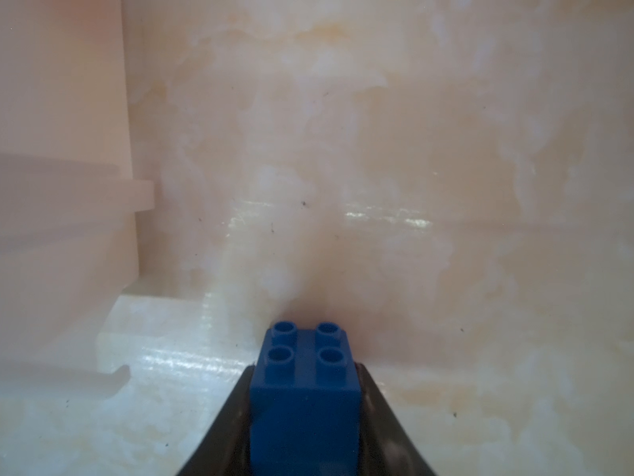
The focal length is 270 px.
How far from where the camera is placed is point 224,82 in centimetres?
9.3

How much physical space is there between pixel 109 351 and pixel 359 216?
11.7 centimetres

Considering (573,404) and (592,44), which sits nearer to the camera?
(592,44)

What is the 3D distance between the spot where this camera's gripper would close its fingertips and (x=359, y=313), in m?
0.032

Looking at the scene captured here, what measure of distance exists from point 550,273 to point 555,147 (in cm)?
4.3

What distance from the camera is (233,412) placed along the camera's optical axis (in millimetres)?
71

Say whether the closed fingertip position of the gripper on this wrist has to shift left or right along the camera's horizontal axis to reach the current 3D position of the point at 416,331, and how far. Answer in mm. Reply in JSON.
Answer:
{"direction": "right", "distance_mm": 45}

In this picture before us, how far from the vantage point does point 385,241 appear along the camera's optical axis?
0.103 m

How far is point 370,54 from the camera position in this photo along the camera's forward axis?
0.092 m

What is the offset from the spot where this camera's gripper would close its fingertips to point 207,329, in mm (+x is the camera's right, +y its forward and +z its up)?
(-39, 12, 12)

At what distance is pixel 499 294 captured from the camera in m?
0.107

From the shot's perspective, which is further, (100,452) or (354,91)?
(100,452)

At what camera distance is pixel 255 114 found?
0.095 meters

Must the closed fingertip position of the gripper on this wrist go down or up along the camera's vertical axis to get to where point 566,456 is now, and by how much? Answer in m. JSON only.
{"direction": "down", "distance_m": 0.037}

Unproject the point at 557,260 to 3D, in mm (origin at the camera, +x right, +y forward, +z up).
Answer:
(89, 105, -8)

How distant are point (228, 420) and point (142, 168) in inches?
3.38

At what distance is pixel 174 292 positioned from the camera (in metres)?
0.106

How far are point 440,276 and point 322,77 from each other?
8.2 centimetres

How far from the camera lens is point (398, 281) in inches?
4.16

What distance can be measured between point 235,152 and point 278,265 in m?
0.043

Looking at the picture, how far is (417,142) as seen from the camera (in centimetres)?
9.7

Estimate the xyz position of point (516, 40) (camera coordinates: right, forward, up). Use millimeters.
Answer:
(67, 92, 63)

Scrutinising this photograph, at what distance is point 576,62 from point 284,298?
5.05 inches

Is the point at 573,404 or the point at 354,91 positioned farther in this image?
the point at 573,404

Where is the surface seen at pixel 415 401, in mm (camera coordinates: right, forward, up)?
(40, 114, -62)
